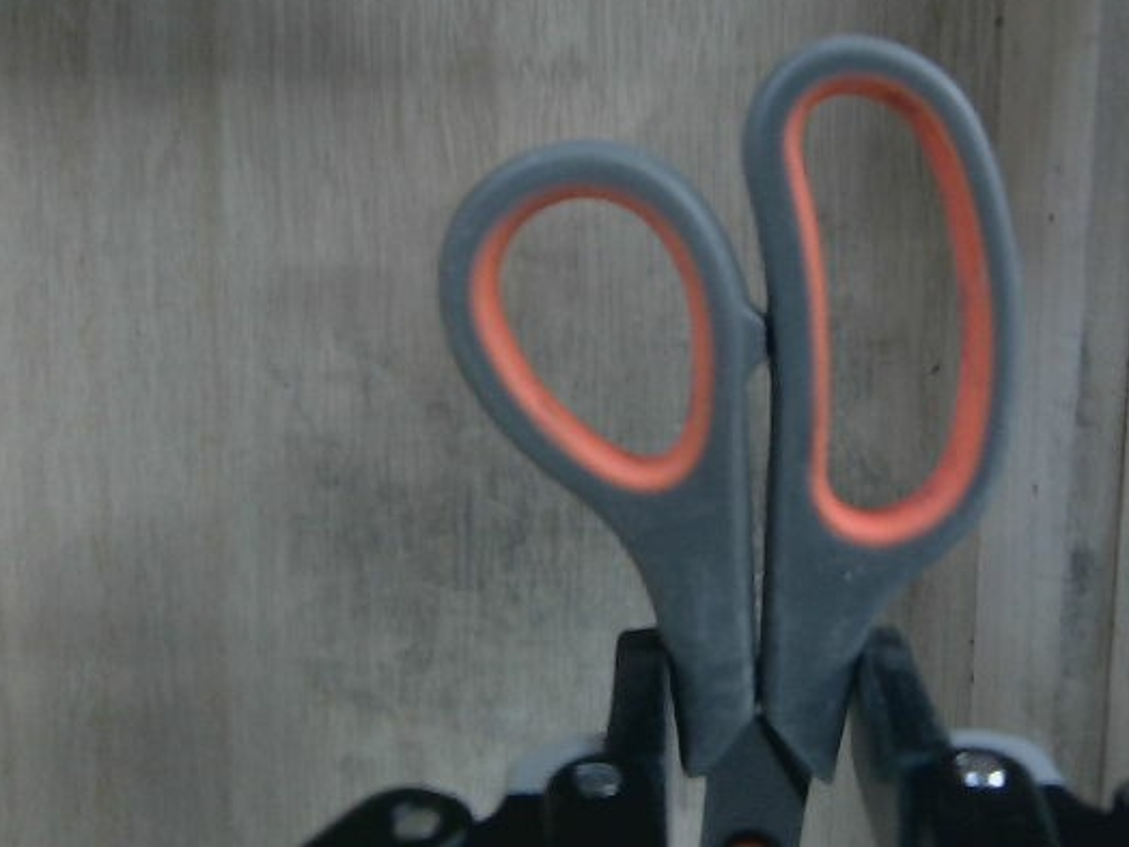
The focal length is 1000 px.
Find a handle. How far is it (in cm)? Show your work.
Location: (865, 550)
Edge pixels: (774, 408), (1007, 399)
Span in pixels = √((1007 - 774)² + (408 - 399)²) = 233 px
True span ≈ 3.5 cm
Distance from the camera = focal length × true span / span in pixels = 1000 × 3.5 / 233 = 15.0 cm
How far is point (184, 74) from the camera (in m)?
0.185
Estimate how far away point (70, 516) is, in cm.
19.3
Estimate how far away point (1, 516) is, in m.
0.192
